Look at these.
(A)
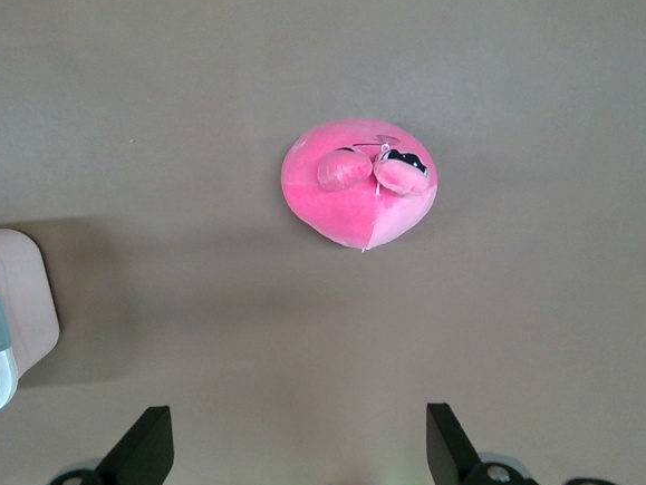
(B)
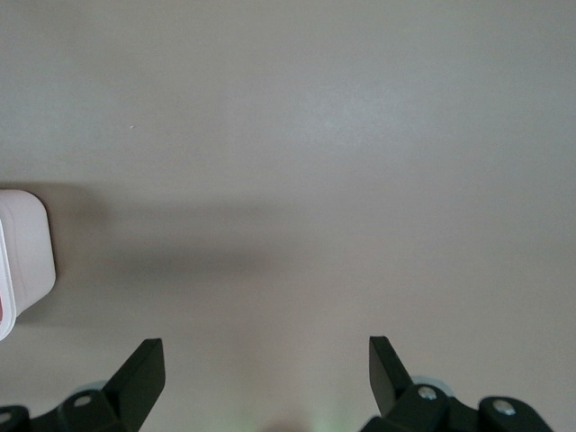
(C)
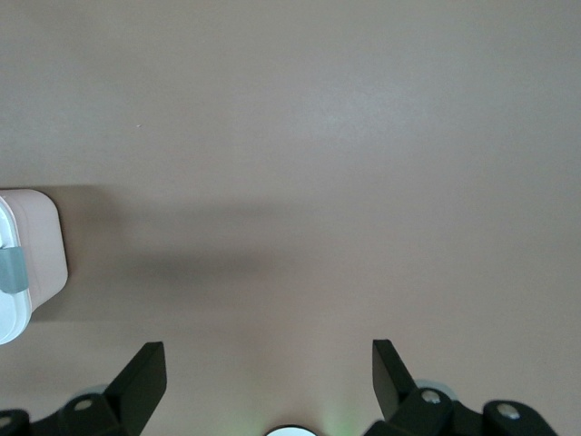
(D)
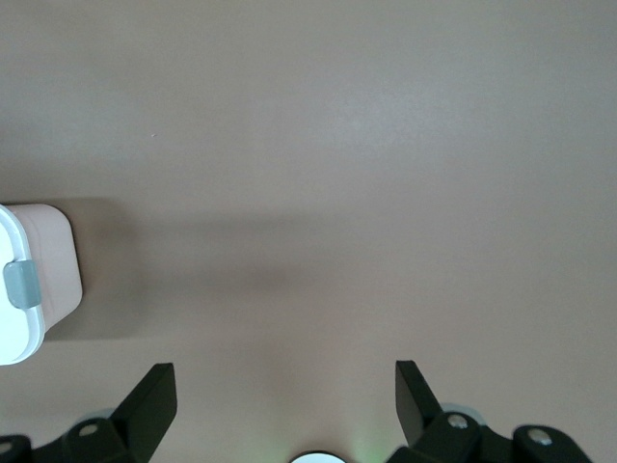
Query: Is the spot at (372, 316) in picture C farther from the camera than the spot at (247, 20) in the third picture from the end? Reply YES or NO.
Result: YES
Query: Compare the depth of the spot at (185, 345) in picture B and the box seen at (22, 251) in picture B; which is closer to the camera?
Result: The box seen at (22, 251) in picture B
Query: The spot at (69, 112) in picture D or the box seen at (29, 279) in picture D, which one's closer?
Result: The box seen at (29, 279) in picture D
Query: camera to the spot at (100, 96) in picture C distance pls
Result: 59.1 cm
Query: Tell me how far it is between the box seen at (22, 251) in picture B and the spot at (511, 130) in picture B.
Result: 80.1 cm
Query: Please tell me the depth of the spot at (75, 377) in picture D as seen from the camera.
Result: 70.2 cm
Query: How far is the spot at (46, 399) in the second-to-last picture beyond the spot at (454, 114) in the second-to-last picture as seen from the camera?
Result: 12.5 cm
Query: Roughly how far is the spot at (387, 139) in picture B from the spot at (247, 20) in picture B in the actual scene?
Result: 29.6 cm
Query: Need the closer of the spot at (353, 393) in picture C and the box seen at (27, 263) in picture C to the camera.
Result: The box seen at (27, 263) in picture C
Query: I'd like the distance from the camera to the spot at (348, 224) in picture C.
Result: 62.5 cm
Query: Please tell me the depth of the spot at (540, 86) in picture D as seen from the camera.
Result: 56.1 cm
